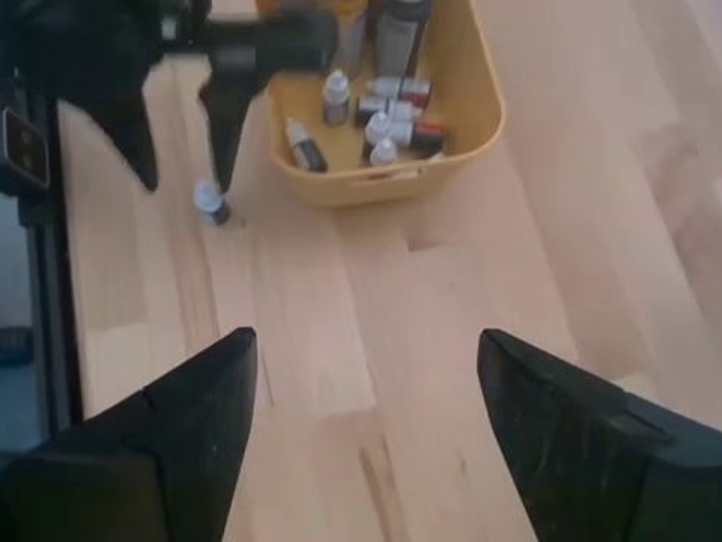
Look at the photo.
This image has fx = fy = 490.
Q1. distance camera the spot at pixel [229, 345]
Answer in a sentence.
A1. The z-distance from the camera to the spot at pixel [229, 345] is 9 cm.

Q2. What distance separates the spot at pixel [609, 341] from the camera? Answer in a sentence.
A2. The picture puts the spot at pixel [609, 341] at a depth of 34 cm.

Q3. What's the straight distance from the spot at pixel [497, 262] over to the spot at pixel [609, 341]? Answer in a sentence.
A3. distance from the spot at pixel [497, 262] to the spot at pixel [609, 341] is roughly 9 cm

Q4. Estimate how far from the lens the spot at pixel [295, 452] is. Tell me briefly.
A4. The depth of the spot at pixel [295, 452] is 31 cm.

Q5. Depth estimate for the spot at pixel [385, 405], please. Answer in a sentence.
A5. The camera is separated from the spot at pixel [385, 405] by 32 cm.

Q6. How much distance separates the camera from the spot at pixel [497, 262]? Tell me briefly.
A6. The spot at pixel [497, 262] sits 35 cm from the camera.

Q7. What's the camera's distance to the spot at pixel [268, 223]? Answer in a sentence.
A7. The camera sees the spot at pixel [268, 223] at a depth of 35 cm.

